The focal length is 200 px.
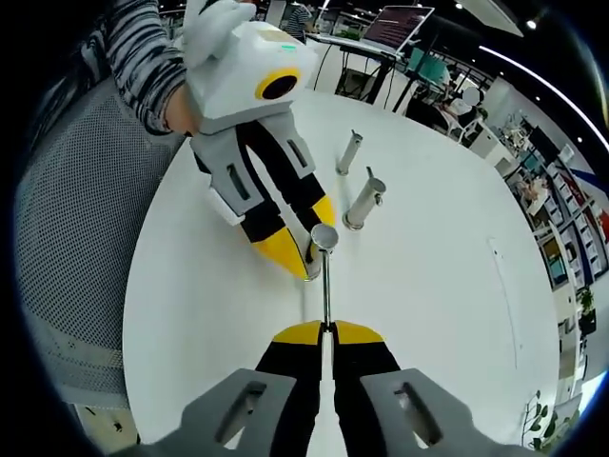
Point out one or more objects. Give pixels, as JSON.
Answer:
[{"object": "cotter pin", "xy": [326, 285]}]

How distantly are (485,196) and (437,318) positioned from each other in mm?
460

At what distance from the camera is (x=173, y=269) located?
153mm

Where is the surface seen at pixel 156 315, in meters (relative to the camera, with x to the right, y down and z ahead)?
(-0.145, 0.074, 0.126)

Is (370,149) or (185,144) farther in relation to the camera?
(370,149)

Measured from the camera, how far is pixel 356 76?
183.8 cm

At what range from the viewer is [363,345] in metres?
0.081

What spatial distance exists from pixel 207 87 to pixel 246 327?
17.2cm

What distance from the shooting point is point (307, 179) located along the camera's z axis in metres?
0.157

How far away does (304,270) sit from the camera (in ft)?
0.496

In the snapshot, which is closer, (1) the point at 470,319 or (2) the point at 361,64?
(1) the point at 470,319

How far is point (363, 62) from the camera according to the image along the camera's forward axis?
4.444 feet

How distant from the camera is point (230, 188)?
0.116m

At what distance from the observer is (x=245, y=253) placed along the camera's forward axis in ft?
0.599

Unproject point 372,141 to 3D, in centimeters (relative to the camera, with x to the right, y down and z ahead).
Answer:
(10.8, -18.2, 36.2)

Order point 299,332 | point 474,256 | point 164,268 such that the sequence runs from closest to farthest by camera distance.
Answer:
point 299,332
point 164,268
point 474,256

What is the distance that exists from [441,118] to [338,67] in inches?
49.73

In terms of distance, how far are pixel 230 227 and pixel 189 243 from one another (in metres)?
0.047
